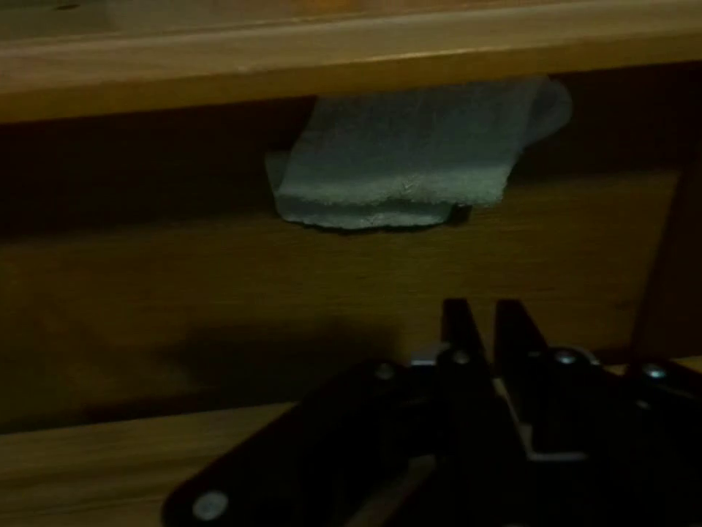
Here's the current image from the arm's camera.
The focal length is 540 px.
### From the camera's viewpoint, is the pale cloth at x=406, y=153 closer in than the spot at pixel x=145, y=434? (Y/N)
N

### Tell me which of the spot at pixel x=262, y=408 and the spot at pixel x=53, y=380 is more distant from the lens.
the spot at pixel x=53, y=380

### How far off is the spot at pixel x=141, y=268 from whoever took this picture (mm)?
380 millimetres

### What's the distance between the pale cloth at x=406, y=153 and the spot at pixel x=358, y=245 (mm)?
93 millimetres

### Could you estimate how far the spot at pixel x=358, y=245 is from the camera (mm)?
378 millimetres

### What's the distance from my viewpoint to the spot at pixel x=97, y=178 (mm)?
341 millimetres

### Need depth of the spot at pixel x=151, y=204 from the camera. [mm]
353 millimetres

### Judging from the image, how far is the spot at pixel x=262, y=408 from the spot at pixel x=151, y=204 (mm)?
170 millimetres

